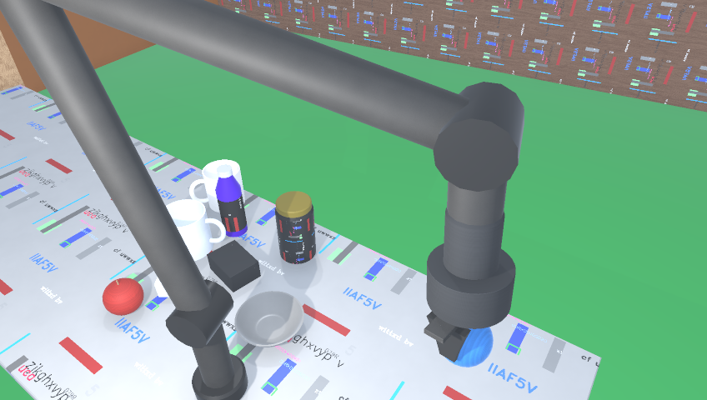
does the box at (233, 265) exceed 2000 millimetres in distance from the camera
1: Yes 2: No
2
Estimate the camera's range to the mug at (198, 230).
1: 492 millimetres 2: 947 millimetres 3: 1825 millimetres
2
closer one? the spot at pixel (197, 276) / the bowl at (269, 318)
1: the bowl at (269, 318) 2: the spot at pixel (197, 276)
2
